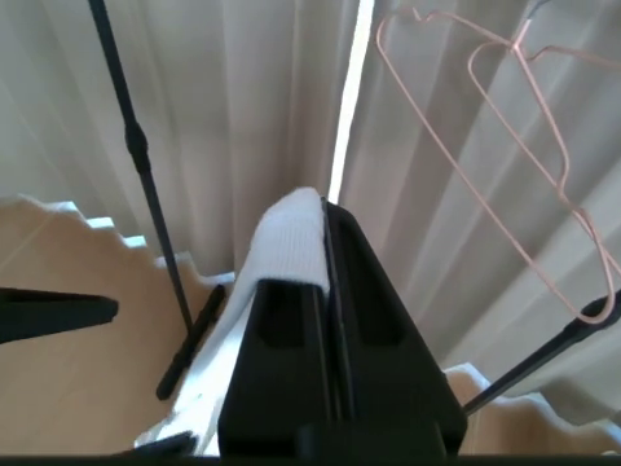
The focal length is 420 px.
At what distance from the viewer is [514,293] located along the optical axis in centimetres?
91.7

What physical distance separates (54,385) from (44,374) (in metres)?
0.052

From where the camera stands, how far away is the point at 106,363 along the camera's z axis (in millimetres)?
1270

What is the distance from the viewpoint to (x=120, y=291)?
56.18 inches

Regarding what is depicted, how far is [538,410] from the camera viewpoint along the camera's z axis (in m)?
1.299

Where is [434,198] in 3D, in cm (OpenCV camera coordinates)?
(22.4, -6.2, 77.9)

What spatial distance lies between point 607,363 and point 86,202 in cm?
163.5

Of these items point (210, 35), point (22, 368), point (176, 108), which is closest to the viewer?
point (210, 35)

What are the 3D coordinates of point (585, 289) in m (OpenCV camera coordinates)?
(0.556, 0.114, 0.879)

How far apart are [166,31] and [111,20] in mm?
116

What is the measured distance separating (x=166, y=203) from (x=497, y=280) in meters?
0.876

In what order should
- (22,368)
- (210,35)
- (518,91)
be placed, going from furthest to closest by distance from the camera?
(22,368) > (210,35) > (518,91)

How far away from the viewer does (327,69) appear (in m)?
0.669

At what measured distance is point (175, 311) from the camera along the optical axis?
4.592 feet

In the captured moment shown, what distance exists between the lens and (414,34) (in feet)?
1.888

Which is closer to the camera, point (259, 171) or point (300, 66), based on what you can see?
point (300, 66)

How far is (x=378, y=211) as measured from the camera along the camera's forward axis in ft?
2.993

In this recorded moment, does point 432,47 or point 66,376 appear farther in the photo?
point 66,376

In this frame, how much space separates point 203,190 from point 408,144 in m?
0.540

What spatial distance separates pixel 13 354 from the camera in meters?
1.257

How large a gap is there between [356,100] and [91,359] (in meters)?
1.143

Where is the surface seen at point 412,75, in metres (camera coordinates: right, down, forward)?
(0.151, -0.235, 0.637)

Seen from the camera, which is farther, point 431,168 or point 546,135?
point 431,168
